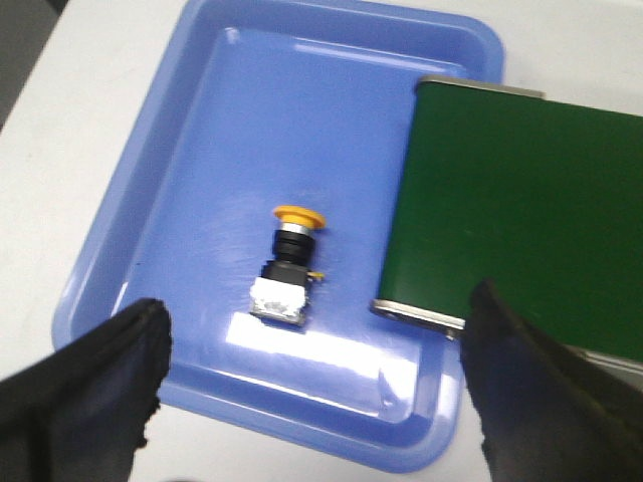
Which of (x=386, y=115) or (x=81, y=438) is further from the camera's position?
(x=386, y=115)

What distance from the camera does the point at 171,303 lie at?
0.350 meters

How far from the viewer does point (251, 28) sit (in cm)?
43.3

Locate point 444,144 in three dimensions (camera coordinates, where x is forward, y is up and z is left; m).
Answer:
(0.310, 0.047, -0.077)

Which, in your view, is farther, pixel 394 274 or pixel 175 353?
pixel 175 353

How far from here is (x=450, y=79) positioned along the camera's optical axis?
12.74 inches

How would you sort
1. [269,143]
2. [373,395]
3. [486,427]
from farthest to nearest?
[269,143] > [373,395] > [486,427]

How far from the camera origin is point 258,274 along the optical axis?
353 millimetres

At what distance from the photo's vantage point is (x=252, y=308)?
0.318 meters

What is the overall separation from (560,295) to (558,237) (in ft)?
0.111

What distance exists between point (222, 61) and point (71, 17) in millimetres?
158

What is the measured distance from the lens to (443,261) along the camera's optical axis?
282 mm

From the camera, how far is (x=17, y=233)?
0.378m

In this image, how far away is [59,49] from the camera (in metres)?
0.446

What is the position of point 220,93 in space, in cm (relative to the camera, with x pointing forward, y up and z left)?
(41.4, 10.5, 8.5)

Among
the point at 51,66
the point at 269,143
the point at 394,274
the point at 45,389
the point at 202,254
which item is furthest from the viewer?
the point at 51,66

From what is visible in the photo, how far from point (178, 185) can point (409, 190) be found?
185 millimetres

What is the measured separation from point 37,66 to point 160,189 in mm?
179

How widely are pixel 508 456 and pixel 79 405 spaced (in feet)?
0.246

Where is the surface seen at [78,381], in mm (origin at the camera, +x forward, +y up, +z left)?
(75, -24, 37)

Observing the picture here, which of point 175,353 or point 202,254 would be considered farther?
point 202,254

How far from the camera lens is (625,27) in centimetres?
41.2

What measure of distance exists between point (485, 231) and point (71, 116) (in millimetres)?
343
